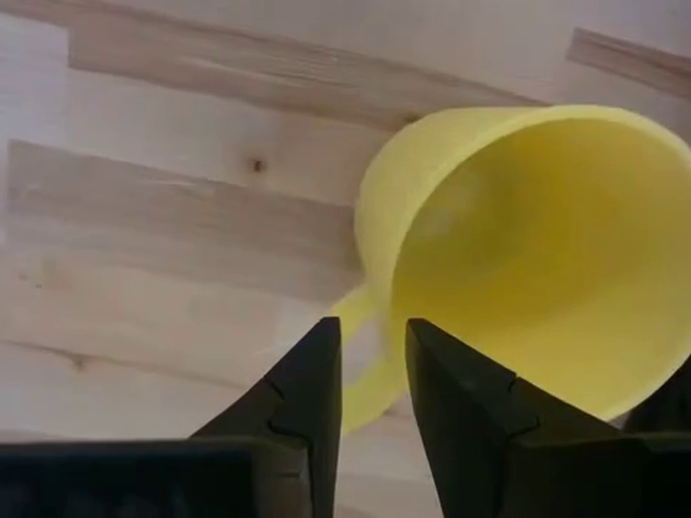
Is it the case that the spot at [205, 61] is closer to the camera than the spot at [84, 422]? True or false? true
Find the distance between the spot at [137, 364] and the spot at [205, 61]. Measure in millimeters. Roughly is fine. I'd say 136 millimeters.
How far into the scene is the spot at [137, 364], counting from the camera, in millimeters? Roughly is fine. Maybe 213 millimeters.
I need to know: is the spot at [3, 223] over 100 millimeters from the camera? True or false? true
